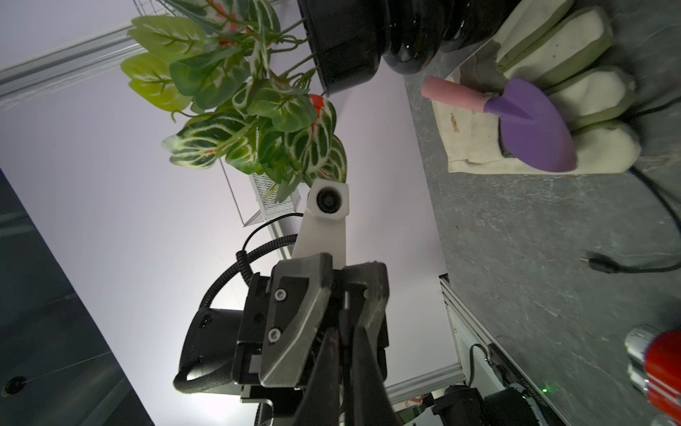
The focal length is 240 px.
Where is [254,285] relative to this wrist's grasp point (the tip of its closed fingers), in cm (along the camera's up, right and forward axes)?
(-0.2, -6.5, 7.8)

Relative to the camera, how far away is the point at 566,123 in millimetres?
179

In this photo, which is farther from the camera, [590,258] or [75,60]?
[75,60]

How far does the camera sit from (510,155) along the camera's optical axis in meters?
0.26

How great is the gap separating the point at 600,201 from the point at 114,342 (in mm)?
1043

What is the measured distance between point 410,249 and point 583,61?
0.51 m

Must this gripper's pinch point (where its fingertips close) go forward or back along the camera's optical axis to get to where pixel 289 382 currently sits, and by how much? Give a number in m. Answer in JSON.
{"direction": "forward", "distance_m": 0.038}

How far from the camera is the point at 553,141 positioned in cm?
19.0

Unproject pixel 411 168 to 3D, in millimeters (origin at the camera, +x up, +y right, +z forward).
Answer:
(87, 168, 573)

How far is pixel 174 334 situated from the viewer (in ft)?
2.20

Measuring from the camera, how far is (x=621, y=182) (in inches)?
6.74

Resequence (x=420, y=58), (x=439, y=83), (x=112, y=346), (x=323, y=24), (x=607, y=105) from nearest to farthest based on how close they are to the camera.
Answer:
(x=607, y=105) < (x=323, y=24) < (x=420, y=58) < (x=439, y=83) < (x=112, y=346)

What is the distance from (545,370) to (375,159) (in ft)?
1.45

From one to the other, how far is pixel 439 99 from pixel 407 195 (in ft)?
1.00

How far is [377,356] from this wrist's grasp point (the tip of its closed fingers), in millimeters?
60

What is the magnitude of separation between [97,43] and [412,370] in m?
1.10

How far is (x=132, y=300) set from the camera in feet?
2.13

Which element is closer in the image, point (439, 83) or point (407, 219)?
point (439, 83)

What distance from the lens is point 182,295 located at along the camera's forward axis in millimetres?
647

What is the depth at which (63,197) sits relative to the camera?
58.9 centimetres

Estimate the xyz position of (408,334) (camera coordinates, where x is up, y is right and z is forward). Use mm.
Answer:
(-350, 195, 705)

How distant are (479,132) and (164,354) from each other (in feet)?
3.01

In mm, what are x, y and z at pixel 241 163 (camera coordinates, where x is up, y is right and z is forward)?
(37, -93, 219)

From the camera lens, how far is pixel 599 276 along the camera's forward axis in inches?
8.17

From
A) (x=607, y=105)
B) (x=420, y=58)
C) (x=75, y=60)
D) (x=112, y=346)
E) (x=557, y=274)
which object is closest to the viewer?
(x=607, y=105)

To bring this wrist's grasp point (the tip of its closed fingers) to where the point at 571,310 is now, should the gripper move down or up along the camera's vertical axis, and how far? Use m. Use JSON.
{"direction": "down", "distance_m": 0.050}
